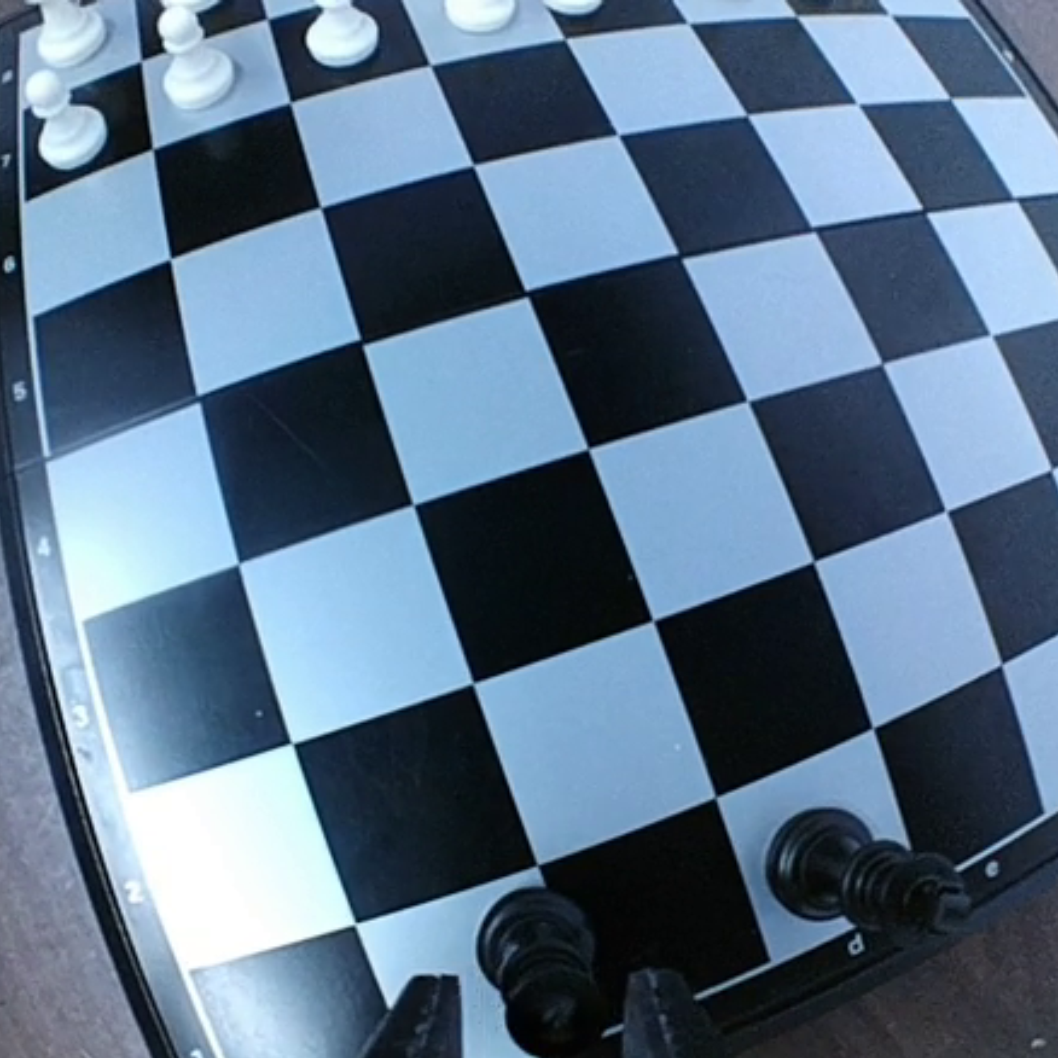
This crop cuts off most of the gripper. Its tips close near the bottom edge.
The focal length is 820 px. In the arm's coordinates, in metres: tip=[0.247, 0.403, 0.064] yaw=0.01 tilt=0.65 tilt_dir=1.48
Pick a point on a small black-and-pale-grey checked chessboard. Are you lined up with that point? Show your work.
Small black-and-pale-grey checked chessboard: pixel (571, 452)
Where the gripper would land if it went straight down: (529, 955)
Gap right in the picture ~ 0.008 m
Gap up in the picture ~ 0.084 m
Picture right, in the arm's axes = (cos(yaw), sin(yaw)) = (cos(0.01), sin(0.01)) = (1.000, 0.010)
Picture up, in the arm's axes = (-sin(yaw), cos(yaw)) = (-0.010, 1.000)
Move = gap right * picture right + gap up * picture up = 0.008 * (1.000, 0.010) + 0.084 * (-0.010, 1.000) = (0.007, 0.084) m
Target = tip + move = (0.247, 0.403) + (0.007, 0.084) = (0.254, 0.487) m
Distance to move = sqrt(0.007**2 + 0.084**2) = 0.084 m
Lined up (within 0.02 m)? 0.084 >= 0.02, so no
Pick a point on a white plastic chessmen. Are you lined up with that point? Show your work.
White plastic chessmen: pixel (71, 126)
Where the gripper would land if it went straight down: (529, 955)
Gap right in the picture ~ -0.097 m
Gap up in the picture ~ 0.159 m
Picture right, in the arm's axes = (cos(yaw), sin(yaw)) = (cos(0.01), sin(0.01)) = (1.000, 0.010)
Picture up, in the arm's axes = (-sin(yaw), cos(yaw)) = (-0.010, 1.000)
Move = gap right * picture right + gap up * picture up = -0.097 * (1.000, 0.010) + 0.159 * (-0.010, 1.000) = (-0.099, 0.158) m
Target = tip + move = (0.247, 0.403) + (-0.099, 0.158) = (0.148, 0.561) m
Distance to move = sqrt((-0.099)**2 + 0.158**2) = 0.186 m
Lined up (within 0.02 m)? 0.186 >= 0.02, so no
